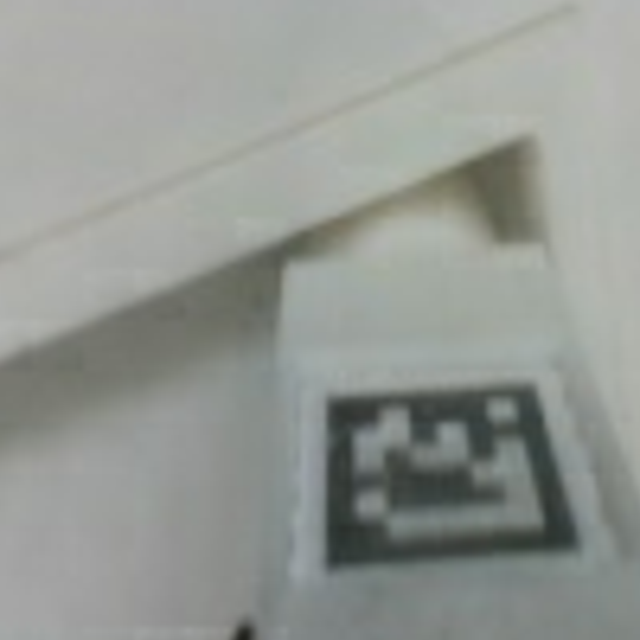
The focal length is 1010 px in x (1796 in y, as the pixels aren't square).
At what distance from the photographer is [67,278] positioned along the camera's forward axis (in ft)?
0.379

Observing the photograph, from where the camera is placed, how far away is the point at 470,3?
10.9cm

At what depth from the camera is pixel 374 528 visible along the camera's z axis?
0.253 ft

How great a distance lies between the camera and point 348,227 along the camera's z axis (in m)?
0.119

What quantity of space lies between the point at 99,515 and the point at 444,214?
6.1 centimetres

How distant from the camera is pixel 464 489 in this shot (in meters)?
0.079

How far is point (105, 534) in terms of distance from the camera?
0.151 m

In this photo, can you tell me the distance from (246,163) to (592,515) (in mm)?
50

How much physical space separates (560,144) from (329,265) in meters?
0.028

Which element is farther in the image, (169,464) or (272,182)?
(169,464)

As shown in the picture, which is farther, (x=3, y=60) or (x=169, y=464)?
(x=169, y=464)

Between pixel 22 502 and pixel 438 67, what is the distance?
2.94 inches

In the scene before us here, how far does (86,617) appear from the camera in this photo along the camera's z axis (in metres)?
0.153

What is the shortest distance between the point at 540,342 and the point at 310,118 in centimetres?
3.3

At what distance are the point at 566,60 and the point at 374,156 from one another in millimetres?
22

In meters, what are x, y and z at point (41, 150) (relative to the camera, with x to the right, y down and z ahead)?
(-0.030, -0.011, 0.113)

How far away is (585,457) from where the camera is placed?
8.0 centimetres

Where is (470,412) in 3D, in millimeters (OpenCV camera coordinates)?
(13, 4, 85)

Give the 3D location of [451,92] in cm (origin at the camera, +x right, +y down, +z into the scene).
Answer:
(1.5, -1.4, 11.1)

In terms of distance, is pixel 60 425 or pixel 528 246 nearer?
pixel 528 246

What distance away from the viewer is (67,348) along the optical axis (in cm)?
14.6
